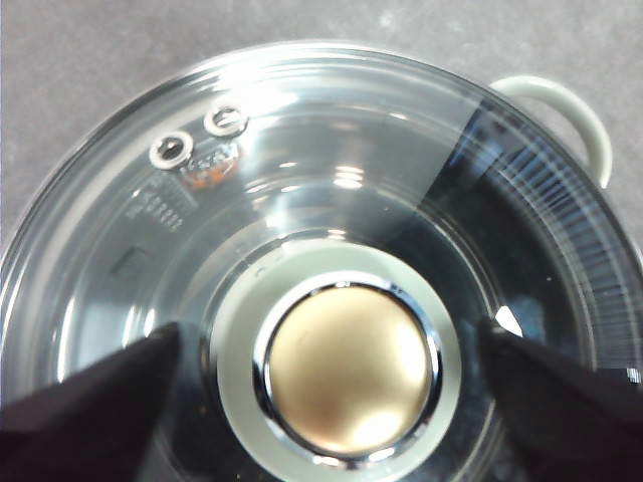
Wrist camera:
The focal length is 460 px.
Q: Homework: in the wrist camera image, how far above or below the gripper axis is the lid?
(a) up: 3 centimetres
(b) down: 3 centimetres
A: a
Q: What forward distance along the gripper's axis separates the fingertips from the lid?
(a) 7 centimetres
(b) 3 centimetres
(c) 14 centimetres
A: a
